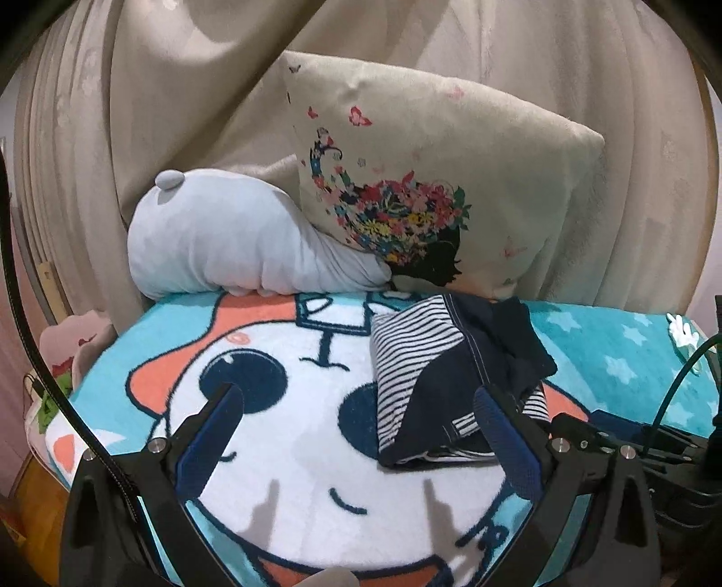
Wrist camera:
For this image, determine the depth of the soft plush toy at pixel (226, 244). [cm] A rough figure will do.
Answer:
32 cm.
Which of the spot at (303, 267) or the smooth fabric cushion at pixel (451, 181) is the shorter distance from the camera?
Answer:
The smooth fabric cushion at pixel (451, 181).
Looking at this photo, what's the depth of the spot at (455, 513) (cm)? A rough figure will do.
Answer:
14 cm.
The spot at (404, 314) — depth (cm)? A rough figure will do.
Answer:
26 cm.
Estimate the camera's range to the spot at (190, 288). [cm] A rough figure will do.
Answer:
38 cm.
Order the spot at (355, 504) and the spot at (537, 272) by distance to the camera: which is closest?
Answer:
The spot at (355, 504).
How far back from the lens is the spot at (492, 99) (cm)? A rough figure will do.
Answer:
19 cm.
